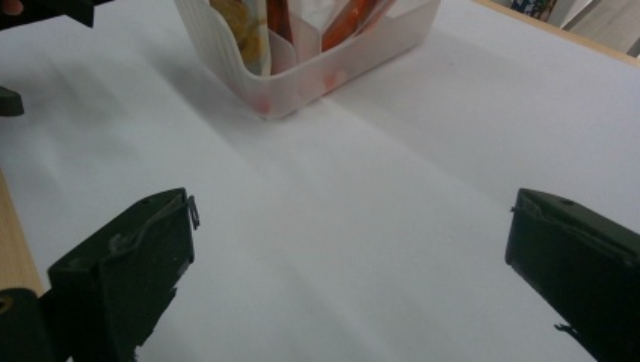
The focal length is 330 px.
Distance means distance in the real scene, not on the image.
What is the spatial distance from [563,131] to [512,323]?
177 mm

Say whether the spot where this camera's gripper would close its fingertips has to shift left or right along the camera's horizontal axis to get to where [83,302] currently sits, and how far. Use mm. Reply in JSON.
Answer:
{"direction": "left", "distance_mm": 49}

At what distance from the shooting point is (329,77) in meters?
0.277

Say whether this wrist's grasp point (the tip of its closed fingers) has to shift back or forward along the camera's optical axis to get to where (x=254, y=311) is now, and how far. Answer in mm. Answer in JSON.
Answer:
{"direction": "forward", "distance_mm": 77}

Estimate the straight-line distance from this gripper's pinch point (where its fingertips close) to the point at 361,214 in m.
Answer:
0.116

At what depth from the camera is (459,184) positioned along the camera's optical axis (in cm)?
23.9

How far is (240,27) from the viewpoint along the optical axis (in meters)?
0.231

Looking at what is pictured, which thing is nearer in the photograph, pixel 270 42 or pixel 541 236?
pixel 541 236

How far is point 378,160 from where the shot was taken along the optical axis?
0.253 m

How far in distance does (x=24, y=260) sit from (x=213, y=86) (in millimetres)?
192

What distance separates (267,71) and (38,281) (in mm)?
202

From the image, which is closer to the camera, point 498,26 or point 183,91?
point 183,91

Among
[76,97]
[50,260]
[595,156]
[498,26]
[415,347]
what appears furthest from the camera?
[498,26]

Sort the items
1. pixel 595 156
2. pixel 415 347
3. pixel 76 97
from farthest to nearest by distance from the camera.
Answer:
1. pixel 76 97
2. pixel 595 156
3. pixel 415 347

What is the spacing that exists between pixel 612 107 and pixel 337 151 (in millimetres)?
248

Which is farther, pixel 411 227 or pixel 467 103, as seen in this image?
pixel 467 103

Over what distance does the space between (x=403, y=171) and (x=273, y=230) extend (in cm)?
10.6

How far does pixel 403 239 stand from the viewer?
213mm

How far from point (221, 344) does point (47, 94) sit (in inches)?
11.25

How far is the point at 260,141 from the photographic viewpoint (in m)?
0.266

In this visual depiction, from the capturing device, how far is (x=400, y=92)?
30.0 cm

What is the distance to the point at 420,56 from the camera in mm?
333

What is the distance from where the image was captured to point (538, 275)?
0.261 feet

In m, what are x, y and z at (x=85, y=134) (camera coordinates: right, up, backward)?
(-0.194, 0.038, -0.270)

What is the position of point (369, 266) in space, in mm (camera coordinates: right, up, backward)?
(31, -53, -203)

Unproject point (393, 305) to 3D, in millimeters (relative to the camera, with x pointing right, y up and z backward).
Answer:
(42, -72, -188)

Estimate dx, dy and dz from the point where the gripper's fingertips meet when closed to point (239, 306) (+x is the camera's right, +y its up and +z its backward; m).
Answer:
(-0.056, -0.067, -0.079)
